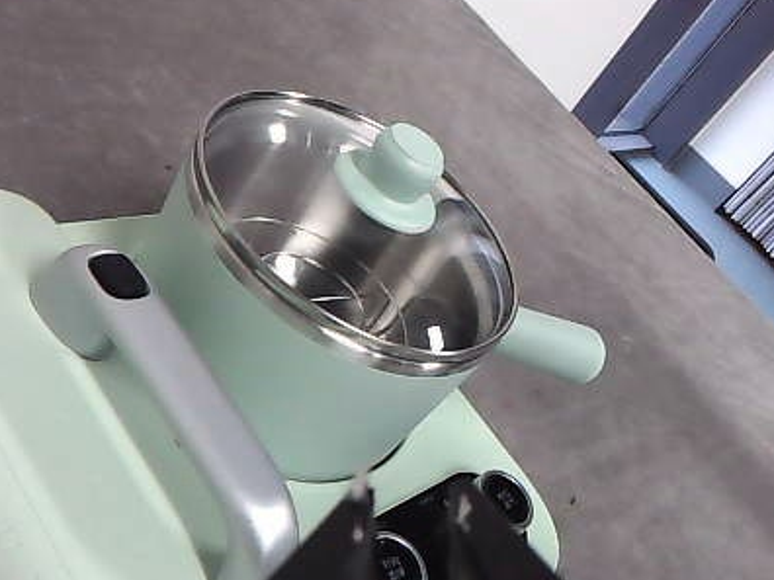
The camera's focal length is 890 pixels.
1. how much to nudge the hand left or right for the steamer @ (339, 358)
Something like 2.9 cm left.
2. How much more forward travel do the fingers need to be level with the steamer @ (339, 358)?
19.8 cm forward.
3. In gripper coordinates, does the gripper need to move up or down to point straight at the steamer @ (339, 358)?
It's down.
